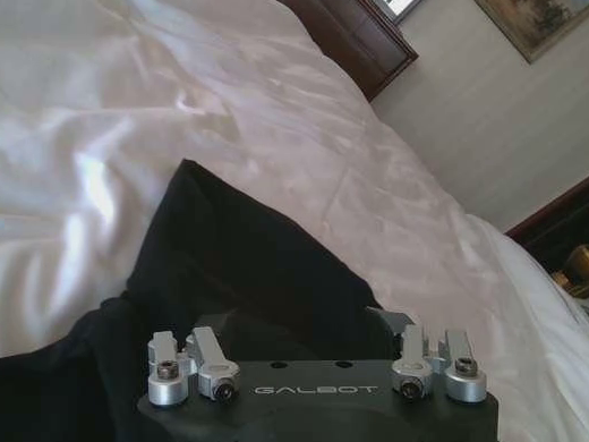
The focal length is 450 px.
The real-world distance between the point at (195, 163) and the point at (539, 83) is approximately 3.419 m.
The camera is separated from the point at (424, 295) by 0.613 m.
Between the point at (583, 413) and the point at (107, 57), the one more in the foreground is the point at (107, 57).
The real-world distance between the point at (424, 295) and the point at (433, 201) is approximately 0.590 m.
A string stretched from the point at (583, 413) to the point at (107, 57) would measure 0.984 m.
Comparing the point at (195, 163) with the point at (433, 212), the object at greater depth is the point at (433, 212).
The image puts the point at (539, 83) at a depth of 3.135 m.
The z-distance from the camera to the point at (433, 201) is 1.155 m.
